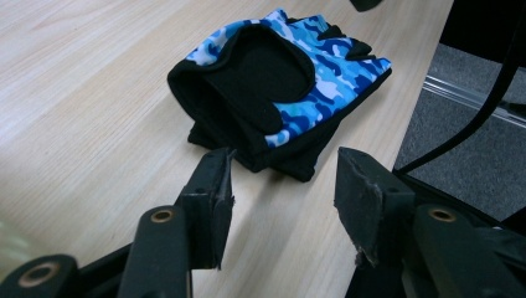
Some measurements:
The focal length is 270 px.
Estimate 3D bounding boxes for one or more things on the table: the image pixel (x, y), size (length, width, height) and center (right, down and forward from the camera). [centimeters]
1. blue camouflage fingerless glove: [274, 90], [11.4, 8.1, 3.8], [1.5, -3.8, 15.5] cm

